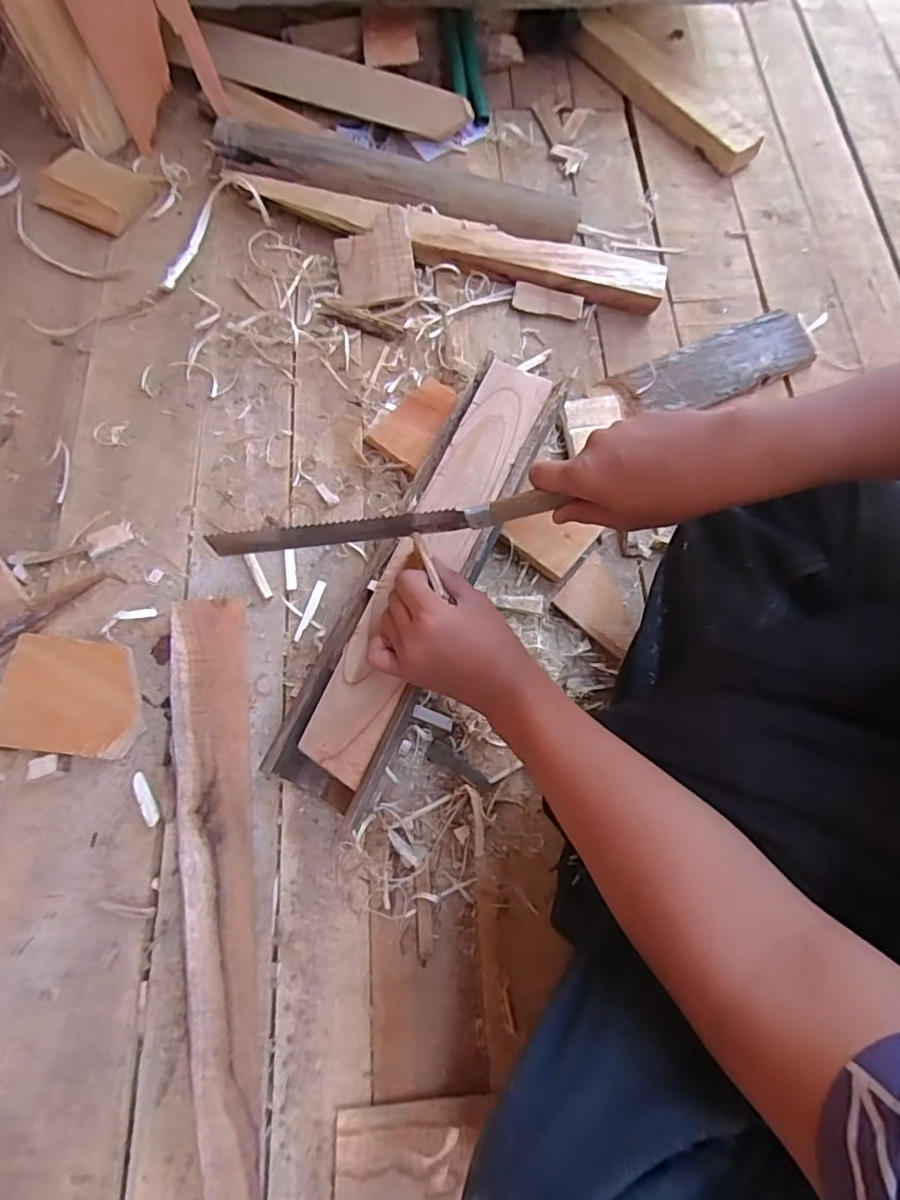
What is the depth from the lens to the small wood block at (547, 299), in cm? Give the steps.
Edges: (512, 295), (583, 311)
Physical span parallel to the image plane ≈ 8.2 cm
Span in the image = √((583 - 512)² + (311 - 295)²) = 73 px
Focal length ≈ 580 px
Distance = focal length · physical span / span in the image = 580 · 8.2 / 73 = 65.2 cm
